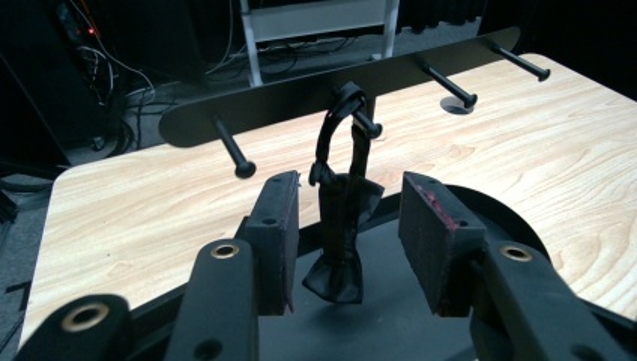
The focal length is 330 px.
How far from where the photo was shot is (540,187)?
0.374m

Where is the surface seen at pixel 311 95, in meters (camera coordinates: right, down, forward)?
(-0.004, -0.046, 0.175)

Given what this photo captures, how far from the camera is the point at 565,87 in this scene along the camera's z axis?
517mm

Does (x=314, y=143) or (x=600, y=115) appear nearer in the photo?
(x=314, y=143)

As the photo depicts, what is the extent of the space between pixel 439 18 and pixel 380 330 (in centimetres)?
231.0

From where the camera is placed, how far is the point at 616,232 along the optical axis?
330mm

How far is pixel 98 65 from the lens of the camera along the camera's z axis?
145.6cm

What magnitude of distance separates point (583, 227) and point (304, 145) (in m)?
0.323

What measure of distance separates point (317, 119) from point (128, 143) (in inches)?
49.33

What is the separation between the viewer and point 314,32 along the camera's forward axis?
1.571 m

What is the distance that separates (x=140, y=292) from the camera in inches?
11.62

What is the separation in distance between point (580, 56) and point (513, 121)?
91.2 cm

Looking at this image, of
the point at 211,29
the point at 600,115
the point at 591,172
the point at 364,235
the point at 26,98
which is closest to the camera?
the point at 364,235

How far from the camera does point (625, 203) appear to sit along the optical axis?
355 mm

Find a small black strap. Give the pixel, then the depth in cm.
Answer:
(341,218), 22.0 cm

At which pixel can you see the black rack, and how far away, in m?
(301, 94), 0.171 m

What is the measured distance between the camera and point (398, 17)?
2067 millimetres

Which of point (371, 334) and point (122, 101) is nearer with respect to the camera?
point (371, 334)

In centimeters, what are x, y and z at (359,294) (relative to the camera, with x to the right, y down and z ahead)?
(3.2, 8.7, 25.0)
